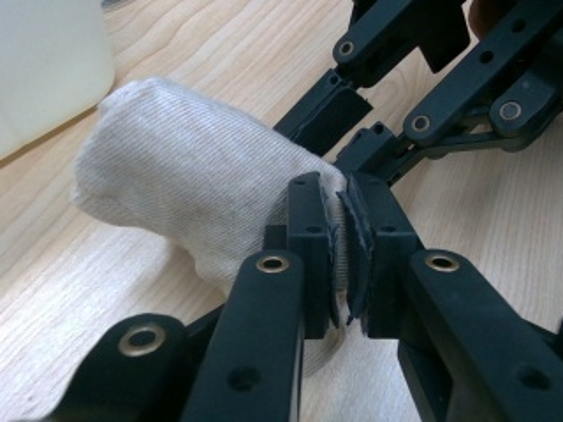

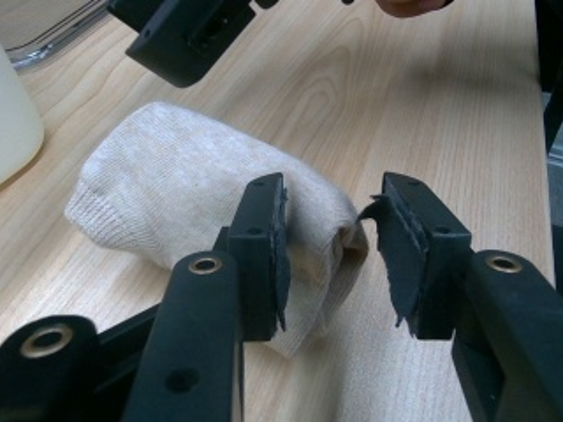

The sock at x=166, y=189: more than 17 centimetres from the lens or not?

no

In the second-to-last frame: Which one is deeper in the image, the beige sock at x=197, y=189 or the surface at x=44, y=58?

surface at x=44, y=58

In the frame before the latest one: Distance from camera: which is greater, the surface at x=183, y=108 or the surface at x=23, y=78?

surface at x=23, y=78

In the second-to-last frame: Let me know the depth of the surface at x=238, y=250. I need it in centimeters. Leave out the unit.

9.5

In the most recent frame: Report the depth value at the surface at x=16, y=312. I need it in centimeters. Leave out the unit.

13.5

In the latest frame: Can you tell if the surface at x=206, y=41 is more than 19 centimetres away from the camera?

no

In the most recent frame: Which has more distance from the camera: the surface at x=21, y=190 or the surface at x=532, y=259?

surface at x=21, y=190

